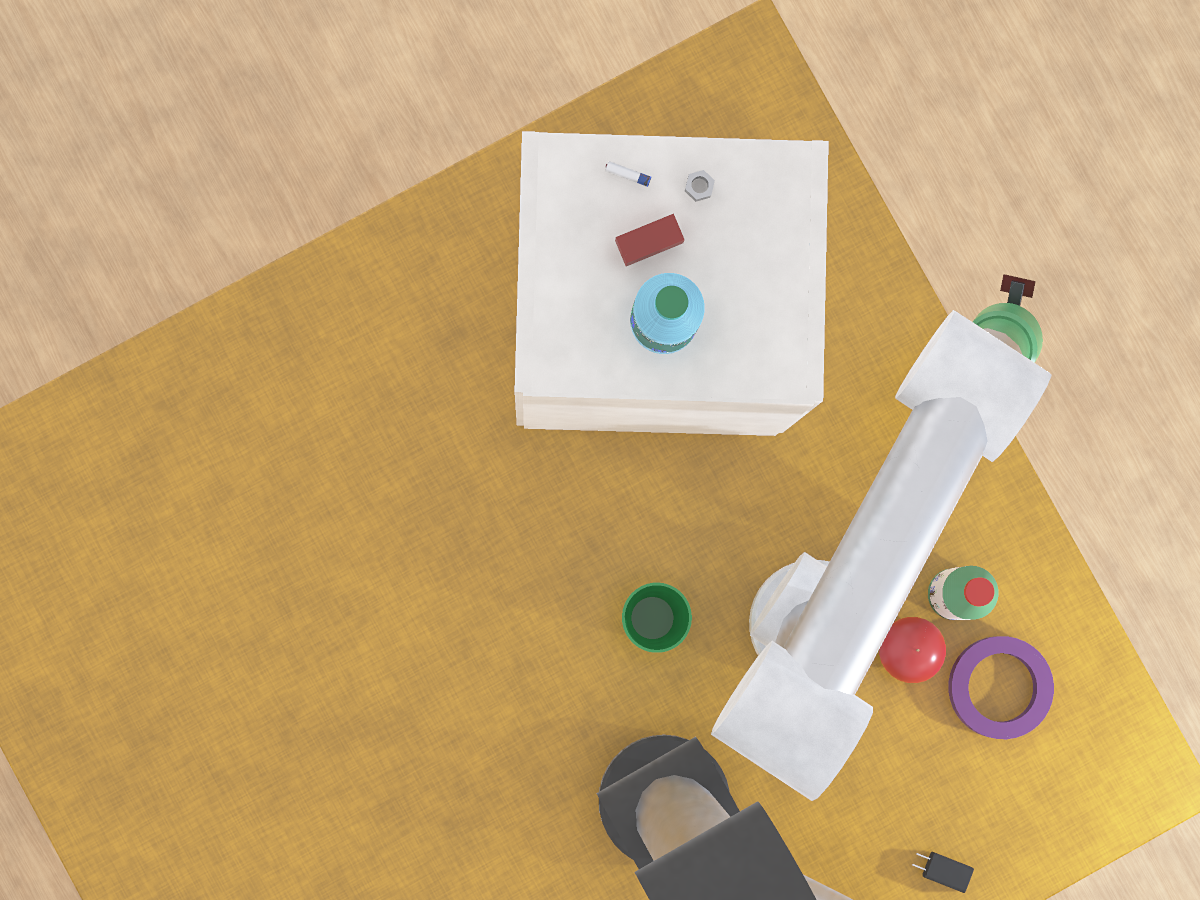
<question>What's the z-distance of point <1157, 11> from the camera in m? Answer in a sentence.</question>
<answer>The distance between the lens and point <1157, 11> is 3.70m.</answer>
<question>What is the distance between the camera and the nut at <699, 176> in m? Answer in a sentence.</question>
<answer>The distance from the camera to the nut at <699, 176> is 2.50m.</answer>
<question>Looking at this photo, what's the depth of the charger at <947, 871> in m? Answer in a sentence.</question>
<answer>The charger at <947, 871> has a depth from the camera of 2.85m.</answer>
